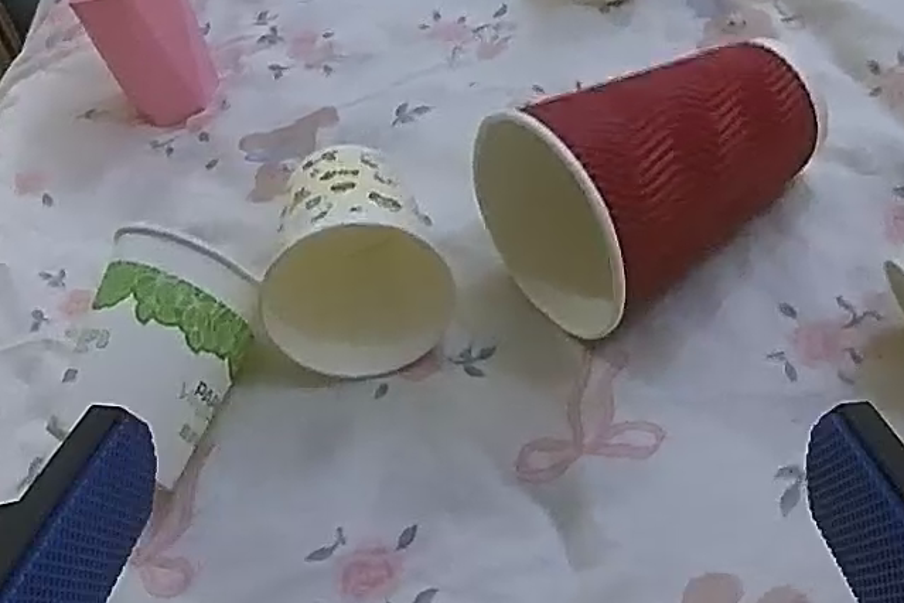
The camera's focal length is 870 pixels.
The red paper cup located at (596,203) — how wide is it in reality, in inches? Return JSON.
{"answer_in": 3}
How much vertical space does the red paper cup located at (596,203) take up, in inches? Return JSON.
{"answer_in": 3}
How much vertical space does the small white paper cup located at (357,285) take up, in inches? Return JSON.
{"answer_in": 3}
